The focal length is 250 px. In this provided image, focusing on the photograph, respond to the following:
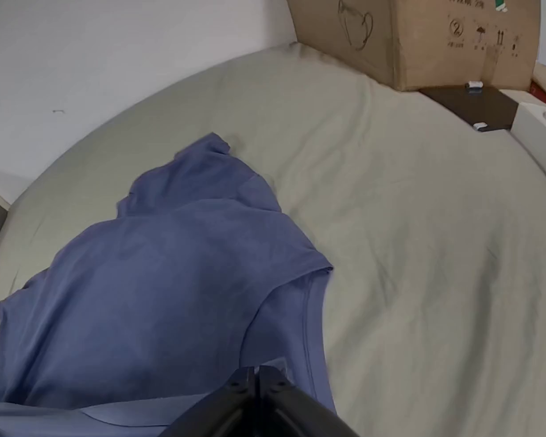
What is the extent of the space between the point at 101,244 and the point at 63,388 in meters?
0.20

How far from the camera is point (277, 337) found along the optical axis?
0.19 m

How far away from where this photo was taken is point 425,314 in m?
0.18

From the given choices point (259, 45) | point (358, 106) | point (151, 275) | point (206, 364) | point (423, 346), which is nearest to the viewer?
point (423, 346)

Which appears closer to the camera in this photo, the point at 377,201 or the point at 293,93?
the point at 377,201

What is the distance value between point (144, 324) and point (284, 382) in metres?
0.21

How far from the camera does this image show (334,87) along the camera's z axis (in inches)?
18.24

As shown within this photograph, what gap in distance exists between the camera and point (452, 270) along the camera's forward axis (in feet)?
0.64

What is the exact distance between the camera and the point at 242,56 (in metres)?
0.81

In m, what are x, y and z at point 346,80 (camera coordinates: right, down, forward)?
(0.157, -0.298, 0.480)

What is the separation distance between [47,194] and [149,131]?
1.387ft

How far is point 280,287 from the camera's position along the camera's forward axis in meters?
0.22

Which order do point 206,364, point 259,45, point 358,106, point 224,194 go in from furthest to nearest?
point 259,45
point 358,106
point 224,194
point 206,364

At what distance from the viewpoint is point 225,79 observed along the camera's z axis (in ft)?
2.10

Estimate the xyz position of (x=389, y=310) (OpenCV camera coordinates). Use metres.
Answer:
(0.100, 0.073, 0.188)

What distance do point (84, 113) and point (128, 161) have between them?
59.7cm

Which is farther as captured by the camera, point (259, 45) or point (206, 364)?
point (259, 45)

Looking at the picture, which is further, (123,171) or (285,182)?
(123,171)

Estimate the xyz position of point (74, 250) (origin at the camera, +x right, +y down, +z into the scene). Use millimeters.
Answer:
(-307, 36, 309)

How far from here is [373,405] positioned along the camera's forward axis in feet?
0.47

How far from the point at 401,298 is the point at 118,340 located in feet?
0.94

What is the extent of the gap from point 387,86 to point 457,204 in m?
0.33

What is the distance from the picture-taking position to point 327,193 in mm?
284
